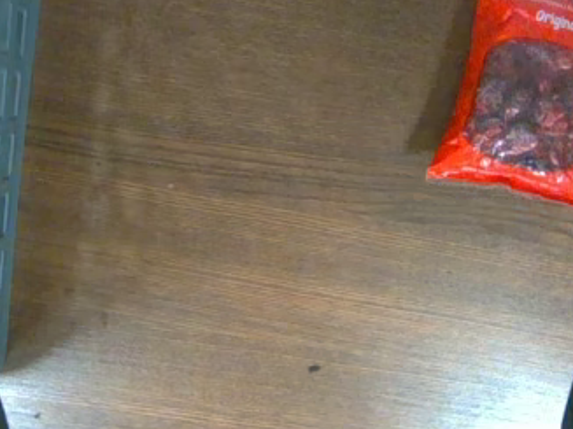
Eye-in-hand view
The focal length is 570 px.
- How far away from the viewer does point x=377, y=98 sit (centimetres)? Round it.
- The depth of point x=377, y=98 is 38 cm.
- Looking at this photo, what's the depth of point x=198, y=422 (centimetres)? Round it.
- Point x=198, y=422 sits 41 cm from the camera.
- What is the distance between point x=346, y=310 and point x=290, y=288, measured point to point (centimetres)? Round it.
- The 3D distance between point x=346, y=310 and point x=290, y=288 comes to 4 cm.
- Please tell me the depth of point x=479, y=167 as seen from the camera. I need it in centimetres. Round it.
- From the lens, point x=479, y=167 is about 36 cm away.
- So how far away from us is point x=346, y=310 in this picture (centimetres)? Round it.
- The camera is separated from point x=346, y=310 by 40 cm.
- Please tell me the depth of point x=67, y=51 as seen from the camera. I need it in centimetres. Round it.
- Point x=67, y=51 lies at roughly 38 cm from the camera.
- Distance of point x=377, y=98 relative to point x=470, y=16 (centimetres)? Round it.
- The vector from point x=470, y=16 to point x=377, y=98 has a length of 8 cm.
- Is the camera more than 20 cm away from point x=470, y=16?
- yep
